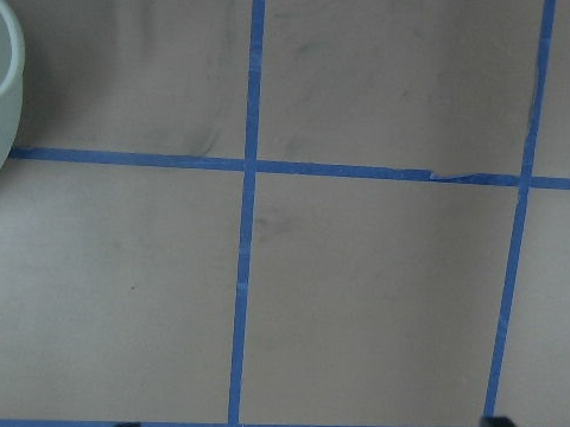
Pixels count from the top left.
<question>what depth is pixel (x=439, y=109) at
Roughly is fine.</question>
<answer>18 in</answer>
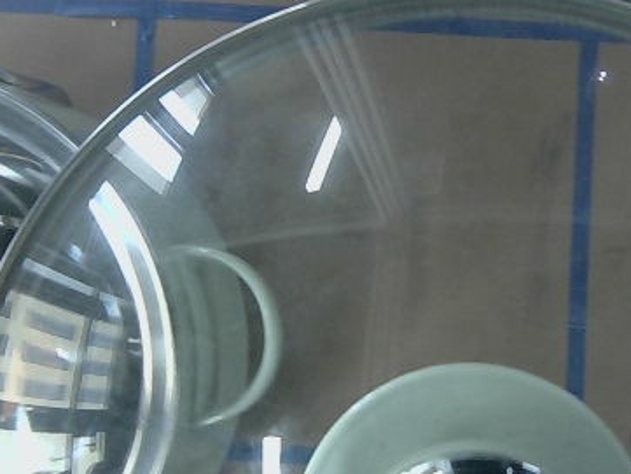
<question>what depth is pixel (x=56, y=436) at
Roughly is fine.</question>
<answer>9 in</answer>
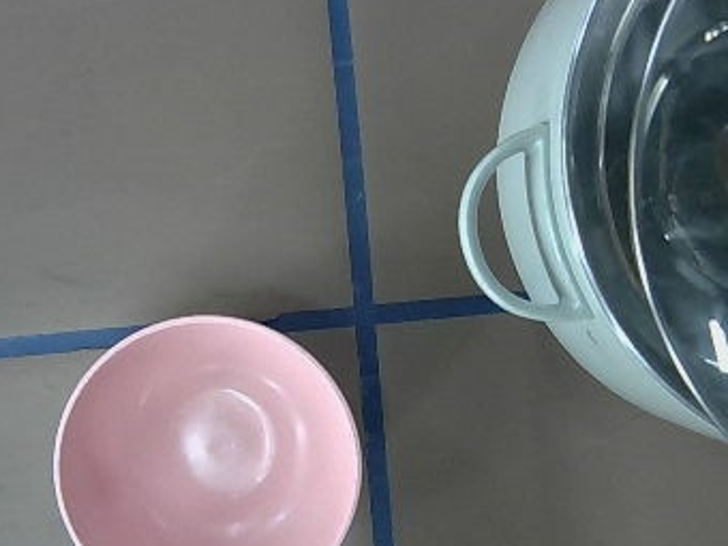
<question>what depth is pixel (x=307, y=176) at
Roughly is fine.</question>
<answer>19 in</answer>
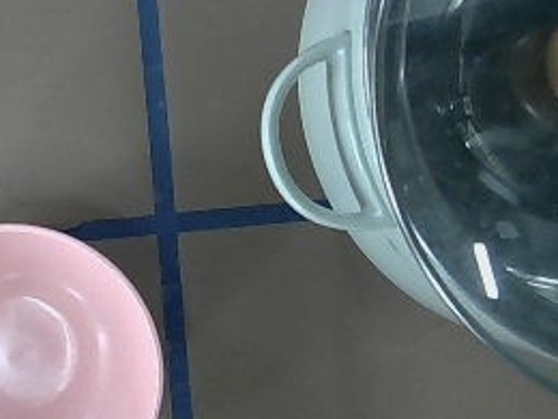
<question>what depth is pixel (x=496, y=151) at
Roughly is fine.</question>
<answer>18 in</answer>
